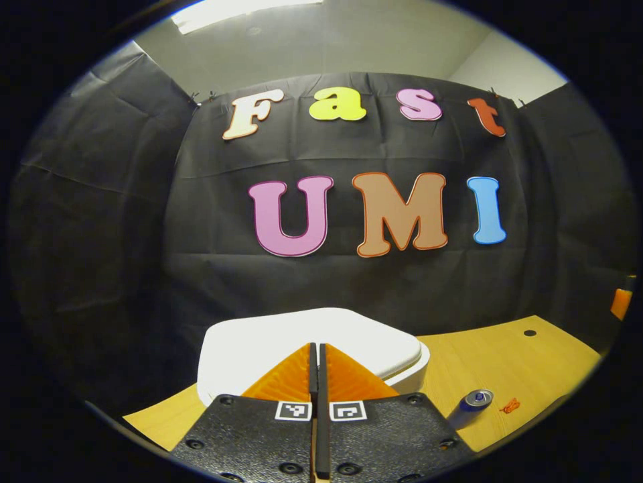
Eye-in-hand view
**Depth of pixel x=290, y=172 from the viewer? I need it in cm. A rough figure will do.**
Looks like 68 cm.

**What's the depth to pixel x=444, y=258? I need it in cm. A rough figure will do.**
It's roughly 62 cm from the lens.

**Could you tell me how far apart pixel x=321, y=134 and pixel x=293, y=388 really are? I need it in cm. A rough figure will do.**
About 79 cm.

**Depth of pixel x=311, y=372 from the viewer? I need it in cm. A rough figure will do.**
I'd say 10 cm.

